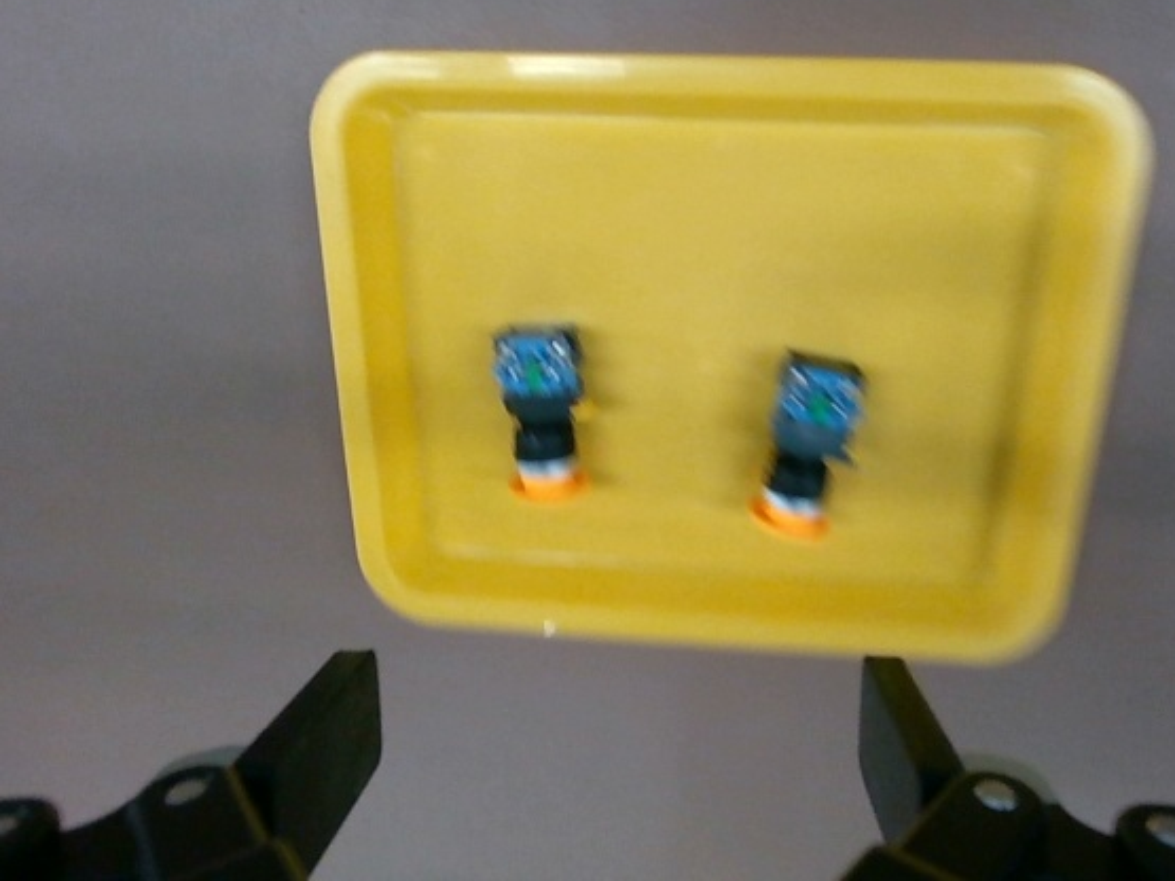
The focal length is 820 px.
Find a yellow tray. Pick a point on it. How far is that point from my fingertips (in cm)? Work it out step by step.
Where the fingertips would meet: at (628, 674), depth: about 16.4 cm
Yellow tray: at (924, 223), depth: about 35.0 cm
Ahead = object depth - fingertip depth = 35.0 - 16.4 = 18.6 cm
Right of the fingertips: about 11.4 cm
Down from the fingertips: about -12.5 cm
Straight-line distance = sqrt(ahead^2 + right^2 + down^2) = sqrt(18.6^2 + 11.4^2 + (-12.5)^2) = 25.1 cm
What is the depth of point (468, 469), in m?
0.404
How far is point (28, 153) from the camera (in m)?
0.372
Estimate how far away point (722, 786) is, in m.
0.451
